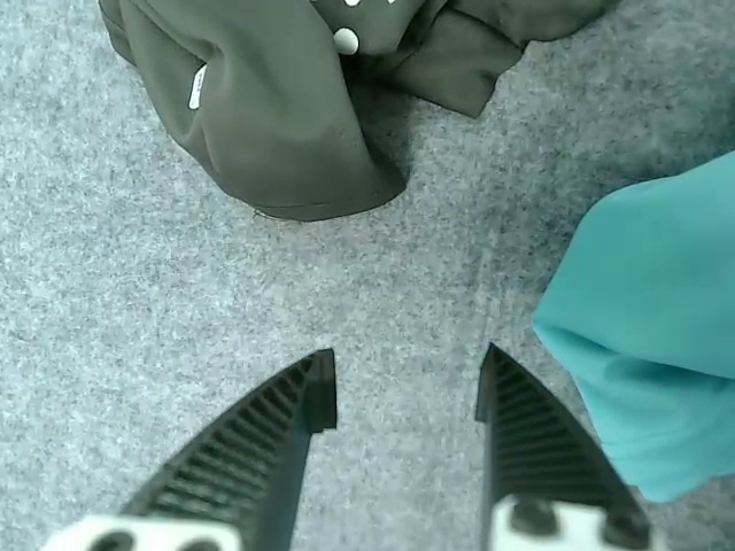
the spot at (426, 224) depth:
22 centimeters
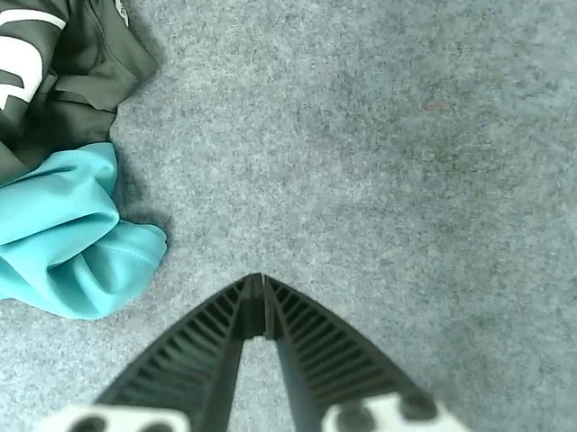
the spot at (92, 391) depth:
28 centimeters
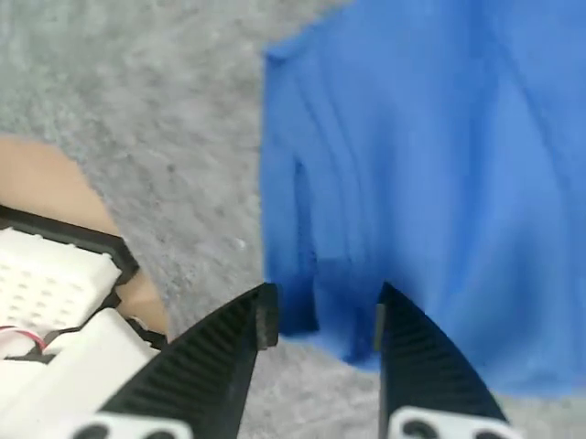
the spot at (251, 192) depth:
13 centimeters
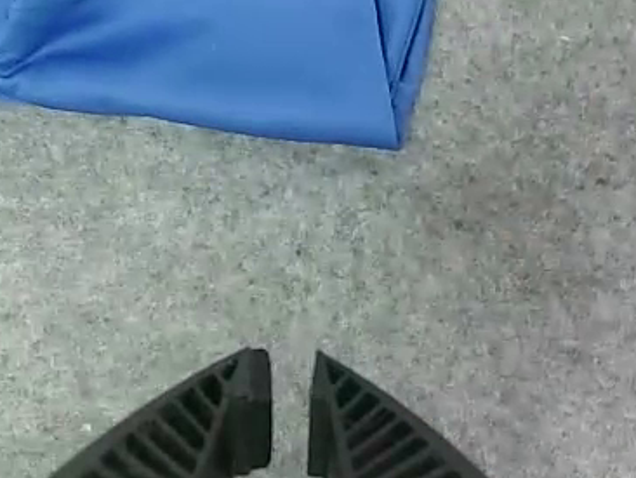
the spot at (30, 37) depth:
24 centimeters
